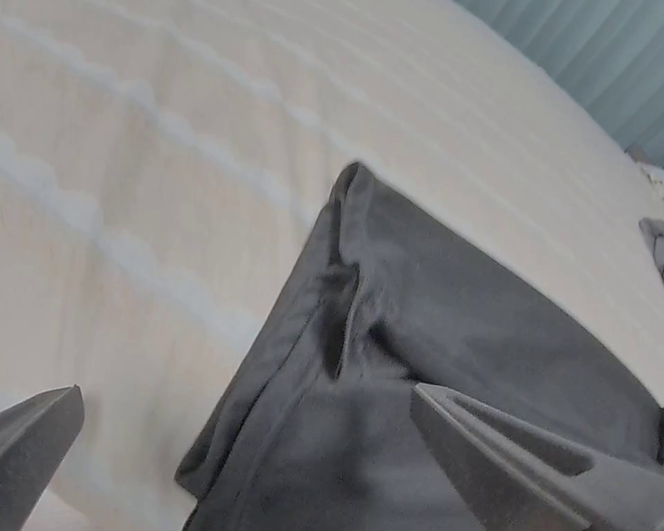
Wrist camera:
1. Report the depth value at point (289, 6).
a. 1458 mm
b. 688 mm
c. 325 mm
c. 325 mm
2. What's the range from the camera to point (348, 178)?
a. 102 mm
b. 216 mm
b. 216 mm
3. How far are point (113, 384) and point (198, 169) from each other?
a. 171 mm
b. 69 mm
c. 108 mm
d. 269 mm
c. 108 mm
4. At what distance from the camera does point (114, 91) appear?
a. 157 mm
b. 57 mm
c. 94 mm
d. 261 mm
a. 157 mm
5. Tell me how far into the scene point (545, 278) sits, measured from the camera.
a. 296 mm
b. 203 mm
a. 296 mm
